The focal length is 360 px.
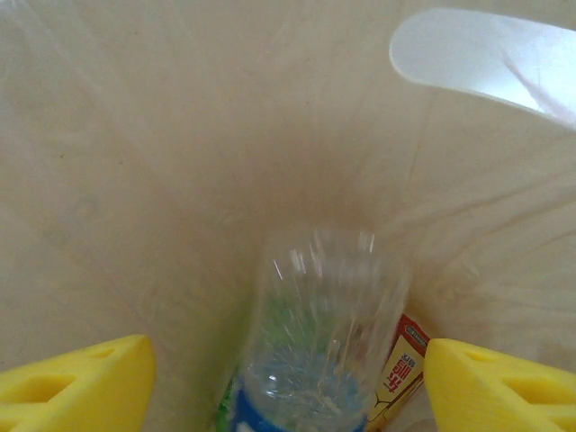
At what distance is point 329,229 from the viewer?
22.3 centimetres

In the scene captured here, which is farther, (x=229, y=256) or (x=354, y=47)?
(x=229, y=256)

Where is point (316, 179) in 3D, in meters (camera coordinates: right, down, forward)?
(0.014, -0.020, 0.179)

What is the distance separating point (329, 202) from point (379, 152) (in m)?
0.049

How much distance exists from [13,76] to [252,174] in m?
0.095

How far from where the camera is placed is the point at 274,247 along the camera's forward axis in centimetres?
22.5

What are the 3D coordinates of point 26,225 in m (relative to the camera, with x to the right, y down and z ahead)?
(-0.088, 0.002, 0.118)

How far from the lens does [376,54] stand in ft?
0.400

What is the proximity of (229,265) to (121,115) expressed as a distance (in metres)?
0.128

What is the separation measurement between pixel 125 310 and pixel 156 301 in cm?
2.0

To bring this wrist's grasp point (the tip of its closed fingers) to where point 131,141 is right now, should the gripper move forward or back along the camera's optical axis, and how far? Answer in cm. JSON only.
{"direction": "forward", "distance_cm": 3.4}

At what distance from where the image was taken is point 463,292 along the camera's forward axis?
21.4cm

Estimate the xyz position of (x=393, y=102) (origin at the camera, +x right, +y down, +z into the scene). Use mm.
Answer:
(42, -46, 138)

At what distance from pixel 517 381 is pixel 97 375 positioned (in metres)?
0.083

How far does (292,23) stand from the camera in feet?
0.360

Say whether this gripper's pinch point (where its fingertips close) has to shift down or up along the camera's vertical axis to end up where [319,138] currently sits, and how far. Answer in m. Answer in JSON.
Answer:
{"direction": "up", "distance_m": 0.071}

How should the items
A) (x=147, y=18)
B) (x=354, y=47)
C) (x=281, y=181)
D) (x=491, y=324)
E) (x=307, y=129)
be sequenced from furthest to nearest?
(x=491, y=324) → (x=281, y=181) → (x=307, y=129) → (x=354, y=47) → (x=147, y=18)

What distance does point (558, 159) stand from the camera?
12.5cm

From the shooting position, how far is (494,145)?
137 millimetres

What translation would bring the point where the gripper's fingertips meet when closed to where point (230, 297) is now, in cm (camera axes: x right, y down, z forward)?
(-4.0, 1.8, 15.2)

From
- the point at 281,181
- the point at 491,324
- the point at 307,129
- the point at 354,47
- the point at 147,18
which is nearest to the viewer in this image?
the point at 147,18

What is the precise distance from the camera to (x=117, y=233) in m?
0.152

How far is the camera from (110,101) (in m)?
0.110

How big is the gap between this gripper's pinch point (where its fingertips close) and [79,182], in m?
0.094

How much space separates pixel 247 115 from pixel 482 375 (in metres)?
0.111

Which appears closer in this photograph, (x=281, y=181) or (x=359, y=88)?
(x=359, y=88)

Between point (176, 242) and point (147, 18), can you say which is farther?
point (176, 242)
